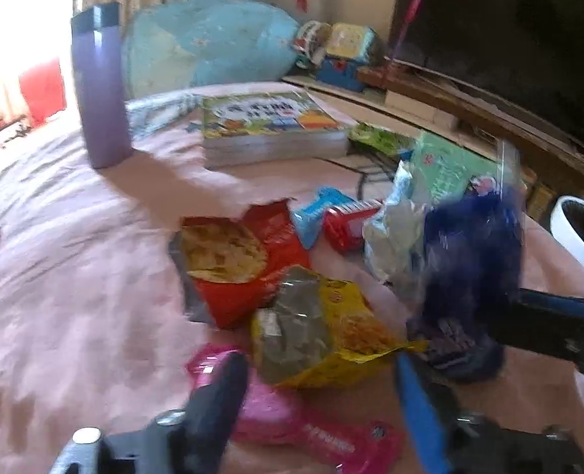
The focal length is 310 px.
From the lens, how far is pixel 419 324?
6.12 inches

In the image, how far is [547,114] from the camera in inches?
32.63

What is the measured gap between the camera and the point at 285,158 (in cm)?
35.5

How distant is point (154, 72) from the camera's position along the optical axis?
140.4 centimetres

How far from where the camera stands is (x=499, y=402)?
0.142 m

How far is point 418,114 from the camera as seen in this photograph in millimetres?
1051

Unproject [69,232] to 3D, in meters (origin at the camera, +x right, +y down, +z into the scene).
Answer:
(-0.202, -0.012, 0.235)

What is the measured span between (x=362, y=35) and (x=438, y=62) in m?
0.348

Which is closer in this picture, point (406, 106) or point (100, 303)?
point (100, 303)

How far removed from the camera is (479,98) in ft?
3.204

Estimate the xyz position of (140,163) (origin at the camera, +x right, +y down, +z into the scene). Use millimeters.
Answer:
(-179, -91, 338)

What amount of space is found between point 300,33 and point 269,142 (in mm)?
1379

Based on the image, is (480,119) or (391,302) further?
(480,119)

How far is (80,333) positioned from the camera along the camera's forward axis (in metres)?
0.163

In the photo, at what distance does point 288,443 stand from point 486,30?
1401mm

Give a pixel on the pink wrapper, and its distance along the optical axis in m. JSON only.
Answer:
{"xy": [314, 431], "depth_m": 0.122}

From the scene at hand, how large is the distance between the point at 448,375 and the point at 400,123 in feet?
3.613

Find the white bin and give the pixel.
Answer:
(566, 220)

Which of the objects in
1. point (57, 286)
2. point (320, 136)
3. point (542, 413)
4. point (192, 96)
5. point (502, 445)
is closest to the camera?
point (502, 445)
